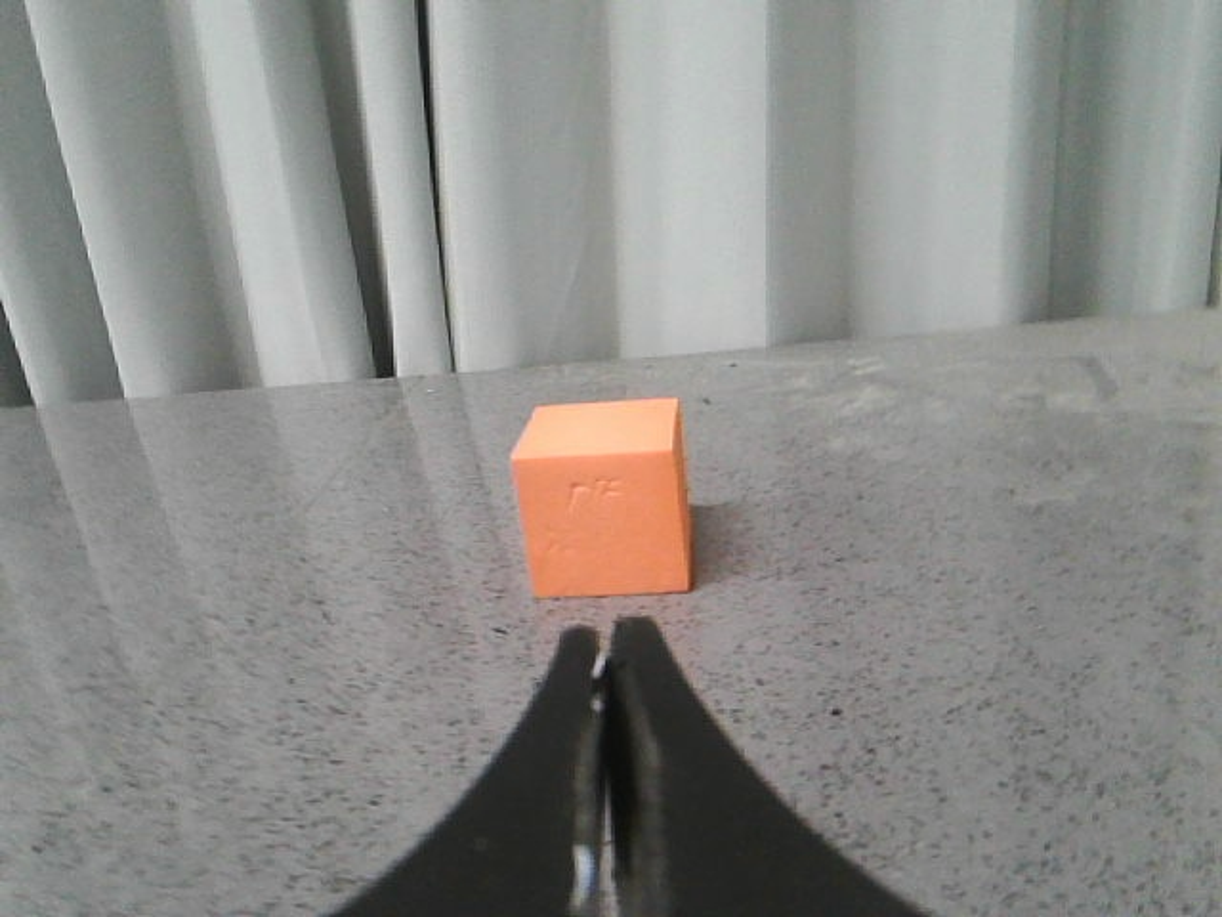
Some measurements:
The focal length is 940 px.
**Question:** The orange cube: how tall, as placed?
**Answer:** About 0.060 m.

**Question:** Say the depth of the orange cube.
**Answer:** About 0.345 m.

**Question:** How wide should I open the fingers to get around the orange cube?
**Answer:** About 0.062 m.

